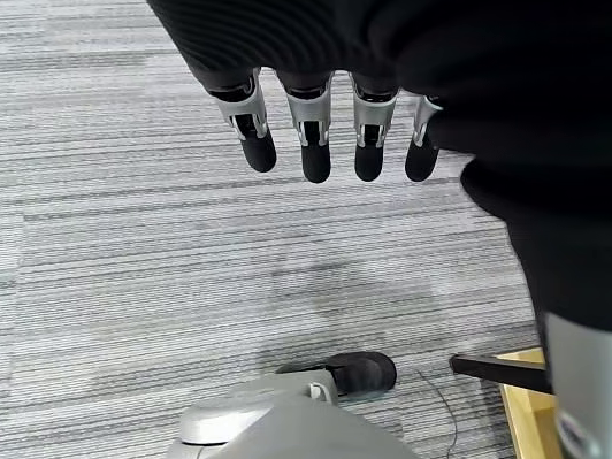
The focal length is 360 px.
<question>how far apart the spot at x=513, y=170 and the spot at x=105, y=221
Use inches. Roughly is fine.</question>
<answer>About 25 in</answer>
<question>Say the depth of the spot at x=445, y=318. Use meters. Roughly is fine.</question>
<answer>About 0.55 m</answer>
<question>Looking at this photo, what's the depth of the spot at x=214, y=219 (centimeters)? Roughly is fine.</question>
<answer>About 61 cm</answer>
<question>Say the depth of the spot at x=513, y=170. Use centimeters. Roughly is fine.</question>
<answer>About 6 cm</answer>
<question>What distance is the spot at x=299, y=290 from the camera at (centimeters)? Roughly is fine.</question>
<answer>About 57 cm</answer>
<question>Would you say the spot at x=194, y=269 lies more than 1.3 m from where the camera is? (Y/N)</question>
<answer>N</answer>
